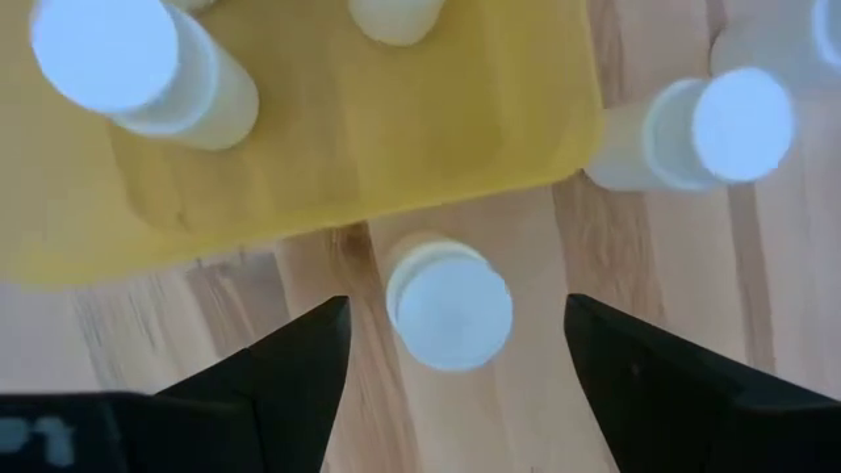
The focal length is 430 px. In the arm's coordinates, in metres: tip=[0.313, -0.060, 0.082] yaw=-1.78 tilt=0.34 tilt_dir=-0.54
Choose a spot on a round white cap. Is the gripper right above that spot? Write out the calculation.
Round white cap: at (103, 40)
Going straight down, the gripper lands at: (450, 302)
Offset right in the picture ≈ -0.093 m
Offset up in the picture ≈ 0.070 m
Picture right, in the arm's axes = (cos(yaw), sin(yaw)) = (cos(-1.78), sin(-1.78)) = (-0.208, -0.978)
Picture up, in the arm's axes = (-sin(yaw), cos(yaw)) = (0.978, -0.208)
Move = offset right × picture right + offset up × picture up = -0.093 × (-0.208, -0.978) + 0.070 × (0.978, -0.208) = (0.088, 0.076) m
New position = tip + move = (0.313, -0.060) + (0.088, 0.076) = (0.401, 0.016) m
Length of the move = √(0.088² + 0.076²) = 0.116 m
Lined up (within 0.02 m)? 0.116 ≥ 0.02, so no
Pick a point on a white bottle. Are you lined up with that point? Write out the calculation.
White bottle: at (396, 21)
Going straight down, the gripper lands at: (450, 302)
Offset right in the picture ≈ -0.015 m
Offset up in the picture ≈ 0.099 m
Picture right, in the arm's axes = (cos(yaw), sin(yaw)) = (cos(-1.78), sin(-1.78)) = (-0.208, -0.978)
Picture up, in the arm's axes = (-sin(yaw), cos(yaw)) = (0.978, -0.208)
Move = offset right × picture right + offset up × picture up = -0.015 × (-0.208, -0.978) + 0.099 × (0.978, -0.208) = (0.100, -0.006) m
New position = tip + move = (0.313, -0.060) + (0.100, -0.006) = (0.413, -0.066) m
Length of the move = √(0.100² + (-0.006)²) = 0.100 m
Lined up (within 0.02 m)? 0.100 ≥ 0.02, so no
